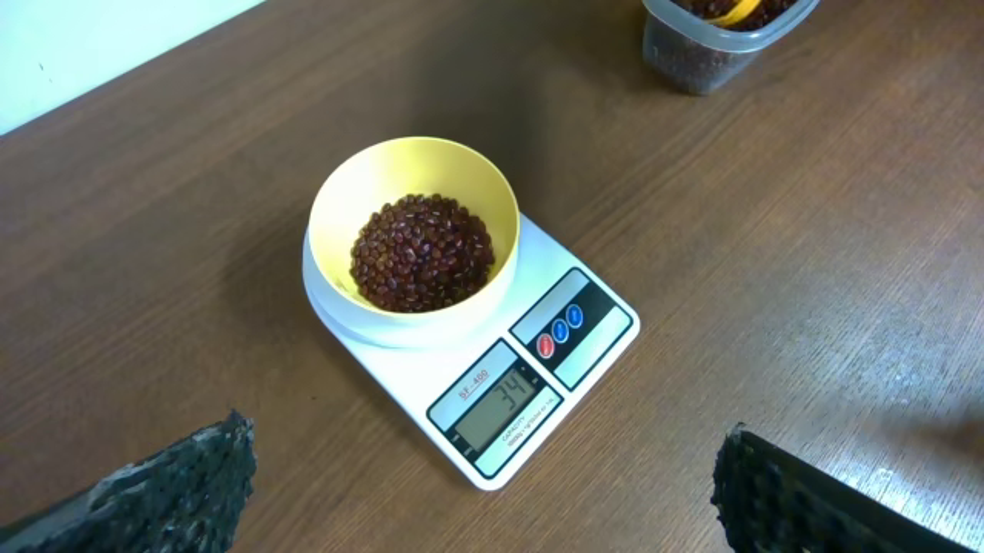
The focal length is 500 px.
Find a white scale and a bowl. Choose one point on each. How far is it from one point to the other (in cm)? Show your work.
White scale: at (489, 389), depth: about 30.9 cm
Bowl: at (428, 166), depth: about 32.3 cm
Offset across the image: about 14.6 cm
Depth offset = 32.3 - 30.9 = 1.4 cm
Distance = sqrt(offset across the image^2 + depth offset^2) = sqrt(14.6^2 + 1.4^2) = 14.7 cm
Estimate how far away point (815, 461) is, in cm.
31.4
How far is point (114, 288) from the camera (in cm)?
35.3
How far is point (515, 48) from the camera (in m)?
0.474
